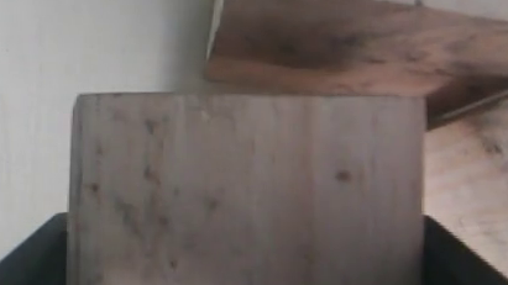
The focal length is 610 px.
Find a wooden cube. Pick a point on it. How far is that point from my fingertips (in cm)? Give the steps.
Where the fingertips would meet: at (247, 260), depth ≈ 12.0 cm
Wooden cube: at (247, 189), depth ≈ 9.4 cm
Forward = object depth - fingertip depth = 9.4 - 12.0 = -2.6 cm
Right of the fingertips ≈ 0.0 cm
Down from the fingertips ≈ -1.8 cm
Straight-line distance = √(forward² + right² + down²) = √((-2.6)² + 0.0² + (-1.8)²) = 3.2 cm
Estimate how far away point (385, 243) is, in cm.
9.6
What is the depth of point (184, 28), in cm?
19.4
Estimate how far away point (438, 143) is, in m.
0.150
